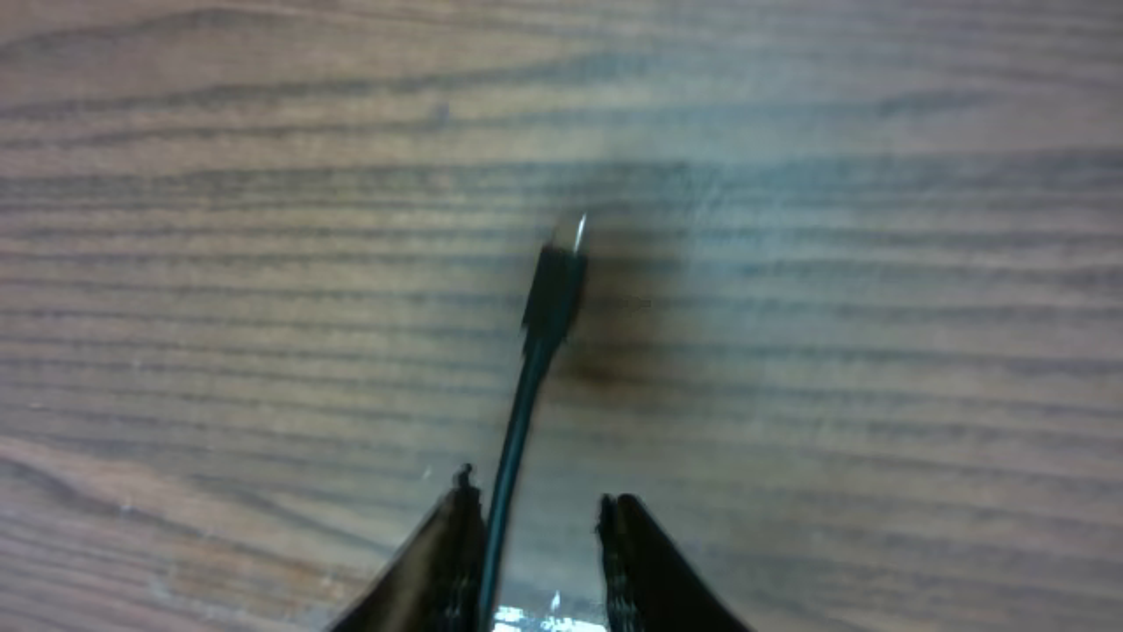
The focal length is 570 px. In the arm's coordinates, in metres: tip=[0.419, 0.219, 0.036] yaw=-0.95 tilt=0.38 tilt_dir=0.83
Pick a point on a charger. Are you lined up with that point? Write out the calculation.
Charger: pixel (527, 387)
Where the gripper would land: (572, 446)
Offset right in the picture ≈ -0.010 m
Offset up in the picture ≈ 0.015 m
Picture right, in the arm's axes = (cos(yaw), sin(yaw)) = (cos(-0.95), sin(-0.95)) = (0.582, -0.813)
Picture up, in the arm's axes = (-sin(yaw), cos(yaw)) = (0.813, 0.582)
Move = offset right × picture right + offset up × picture up = -0.010 × (0.582, -0.813) + 0.015 × (0.813, 0.582) = (0.006, 0.017) m
Goal = tip + move = (0.419, 0.219) + (0.006, 0.017) = (0.425, 0.236) m
Distance to move = √(0.006² + 0.017²) = 0.018 m
Lined up (within 0.02 m)? 0.018 < 0.02, so yes
